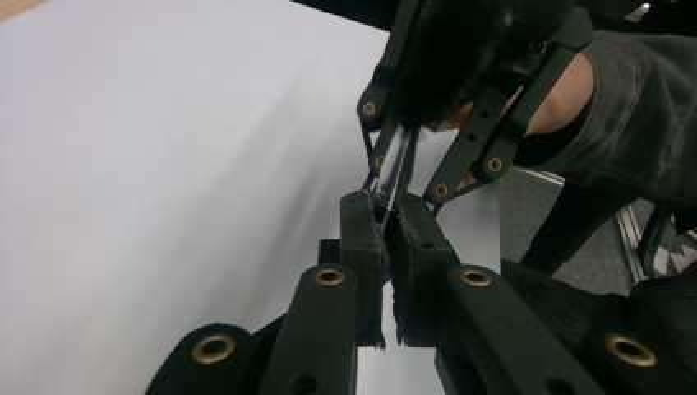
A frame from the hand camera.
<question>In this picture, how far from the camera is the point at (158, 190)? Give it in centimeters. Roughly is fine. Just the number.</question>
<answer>26</answer>
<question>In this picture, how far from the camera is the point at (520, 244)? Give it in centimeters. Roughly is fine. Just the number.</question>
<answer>110</answer>
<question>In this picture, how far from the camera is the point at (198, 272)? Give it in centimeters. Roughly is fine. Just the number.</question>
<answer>23</answer>
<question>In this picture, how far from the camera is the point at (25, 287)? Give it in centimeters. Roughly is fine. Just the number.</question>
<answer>21</answer>
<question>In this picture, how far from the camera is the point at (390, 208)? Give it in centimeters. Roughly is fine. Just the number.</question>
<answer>11</answer>
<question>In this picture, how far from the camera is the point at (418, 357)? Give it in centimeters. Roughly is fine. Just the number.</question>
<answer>23</answer>
